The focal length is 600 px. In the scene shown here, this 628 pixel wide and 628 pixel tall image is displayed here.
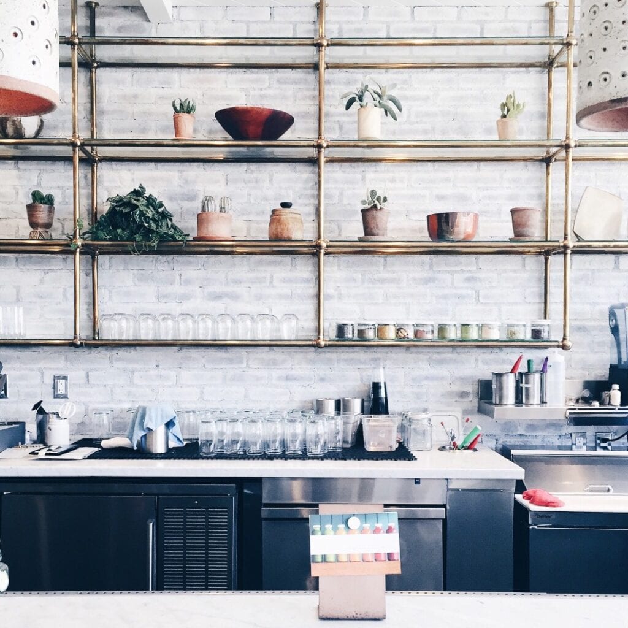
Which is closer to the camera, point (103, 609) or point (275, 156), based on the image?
point (103, 609)

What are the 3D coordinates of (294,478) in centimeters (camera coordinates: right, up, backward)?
(-8, -70, -254)

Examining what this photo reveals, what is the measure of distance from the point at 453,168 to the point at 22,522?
2.71 meters

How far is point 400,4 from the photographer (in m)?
3.22

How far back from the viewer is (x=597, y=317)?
3271 mm

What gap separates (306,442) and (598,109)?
204 centimetres

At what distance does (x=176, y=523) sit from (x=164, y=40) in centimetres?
237

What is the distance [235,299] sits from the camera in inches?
129

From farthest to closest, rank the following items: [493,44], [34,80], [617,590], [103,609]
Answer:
1. [493,44]
2. [617,590]
3. [103,609]
4. [34,80]

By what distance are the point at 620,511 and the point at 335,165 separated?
2156 mm

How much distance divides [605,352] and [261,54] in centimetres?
249

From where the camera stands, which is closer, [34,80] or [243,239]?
[34,80]

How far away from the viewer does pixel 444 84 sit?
327 centimetres

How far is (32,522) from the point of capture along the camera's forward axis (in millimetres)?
2518

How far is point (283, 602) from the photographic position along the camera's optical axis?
4.24 feet

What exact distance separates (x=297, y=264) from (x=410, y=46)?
4.34 feet

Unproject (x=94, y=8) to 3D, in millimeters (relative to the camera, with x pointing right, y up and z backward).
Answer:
(-1181, 1643, -3217)

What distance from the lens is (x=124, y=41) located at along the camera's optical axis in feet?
9.94

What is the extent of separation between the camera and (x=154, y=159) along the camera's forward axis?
324 centimetres

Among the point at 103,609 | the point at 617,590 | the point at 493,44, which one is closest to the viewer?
the point at 103,609

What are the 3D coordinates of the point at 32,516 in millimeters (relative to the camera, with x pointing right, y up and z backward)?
(-1188, -852, -2518)

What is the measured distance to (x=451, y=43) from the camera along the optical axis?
3.10 meters

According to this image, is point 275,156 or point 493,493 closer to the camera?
point 493,493
